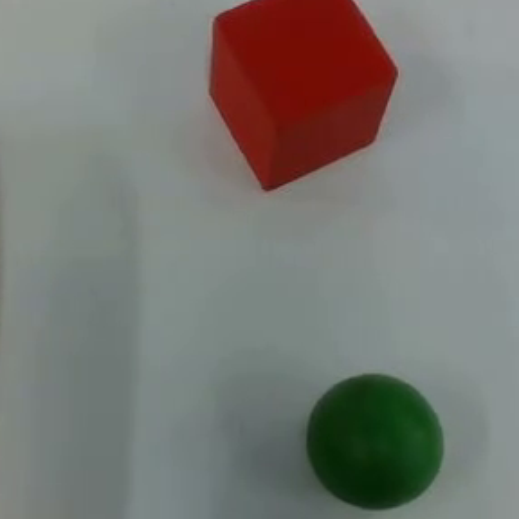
<question>Find the true width of the green ball at 375,440. Round it.</question>
<answer>Roughly 4 cm.</answer>
<question>If I drew a straight line from the red cube at 303,74 to the green ball at 375,440, how long would it be? Round it.</question>
<answer>Roughly 13 cm.</answer>
